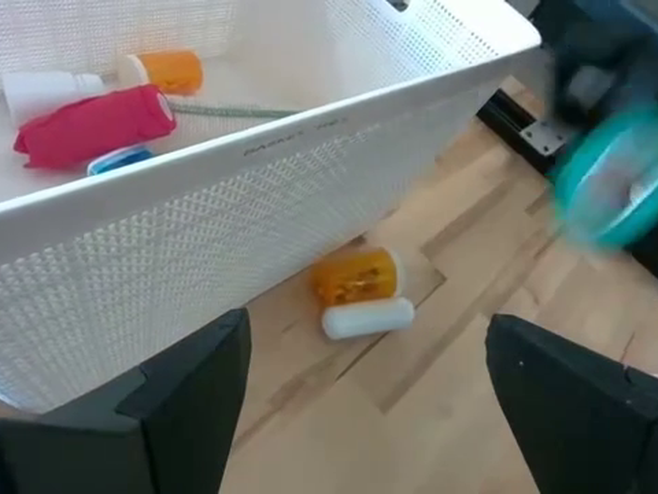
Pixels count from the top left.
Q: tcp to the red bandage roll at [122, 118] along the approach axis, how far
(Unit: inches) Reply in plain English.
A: Moving straight along its axis, the tool tip reaches the level of the red bandage roll at [122, 118] after 10.3 inches.
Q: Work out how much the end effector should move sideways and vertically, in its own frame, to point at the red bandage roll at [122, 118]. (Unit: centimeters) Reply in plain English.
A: Aligning the claw with the red bandage roll at [122, 118] in the gripper frame takes 17.2 centimeters left and 3.6 centimeters up.
